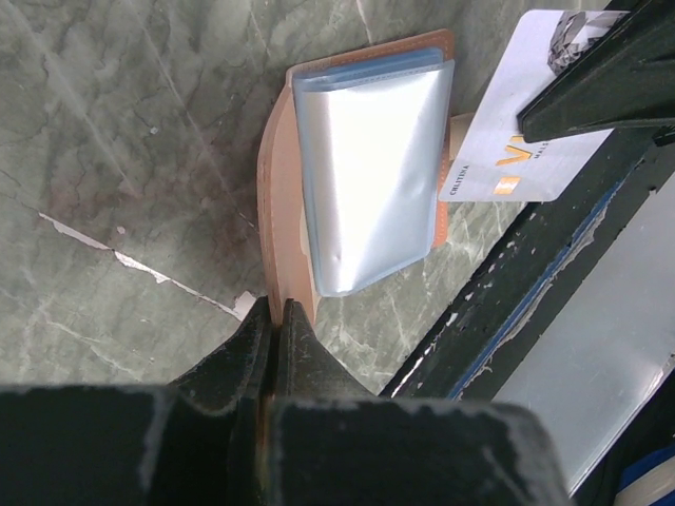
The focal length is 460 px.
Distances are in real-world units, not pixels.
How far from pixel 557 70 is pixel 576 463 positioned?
1.991 feet

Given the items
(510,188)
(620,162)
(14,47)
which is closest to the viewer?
(14,47)

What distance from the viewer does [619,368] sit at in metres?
0.54

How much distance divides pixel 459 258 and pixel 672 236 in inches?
11.79

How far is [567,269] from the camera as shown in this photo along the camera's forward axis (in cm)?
34.9

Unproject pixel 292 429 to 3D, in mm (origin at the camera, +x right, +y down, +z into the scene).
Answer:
(-3, 13, 32)

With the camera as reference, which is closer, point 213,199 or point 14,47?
point 14,47

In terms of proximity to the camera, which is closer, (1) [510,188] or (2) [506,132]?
(2) [506,132]

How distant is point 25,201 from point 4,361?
0.193 ft

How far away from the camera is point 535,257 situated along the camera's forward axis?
12.71 inches

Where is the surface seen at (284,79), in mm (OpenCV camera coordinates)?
(-20, -63, 165)

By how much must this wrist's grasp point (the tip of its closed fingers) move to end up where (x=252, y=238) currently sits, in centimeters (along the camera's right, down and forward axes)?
(-1.7, -2.4, 3.8)

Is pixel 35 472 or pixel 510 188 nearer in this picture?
pixel 35 472

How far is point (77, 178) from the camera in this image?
0.455 feet

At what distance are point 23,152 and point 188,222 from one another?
57mm

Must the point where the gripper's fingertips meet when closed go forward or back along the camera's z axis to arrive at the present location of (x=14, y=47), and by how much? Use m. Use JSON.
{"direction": "back", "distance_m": 0.032}

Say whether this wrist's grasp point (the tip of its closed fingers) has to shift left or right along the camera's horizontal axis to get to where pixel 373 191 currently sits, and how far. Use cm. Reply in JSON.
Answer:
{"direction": "right", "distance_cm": 3.2}

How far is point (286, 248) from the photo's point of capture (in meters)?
0.16

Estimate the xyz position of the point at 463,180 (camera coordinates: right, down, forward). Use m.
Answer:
(0.052, -0.030, 0.192)

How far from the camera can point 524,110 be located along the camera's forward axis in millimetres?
161

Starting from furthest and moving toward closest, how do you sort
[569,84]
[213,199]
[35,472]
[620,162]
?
[620,162] → [213,199] → [569,84] → [35,472]

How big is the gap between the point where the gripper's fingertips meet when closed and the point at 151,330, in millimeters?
65

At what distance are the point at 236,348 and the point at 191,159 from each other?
0.09m

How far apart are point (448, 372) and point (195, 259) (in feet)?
0.70

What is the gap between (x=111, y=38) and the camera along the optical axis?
5.07 inches

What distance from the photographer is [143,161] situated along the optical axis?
14.8cm

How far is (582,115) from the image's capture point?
0.511ft
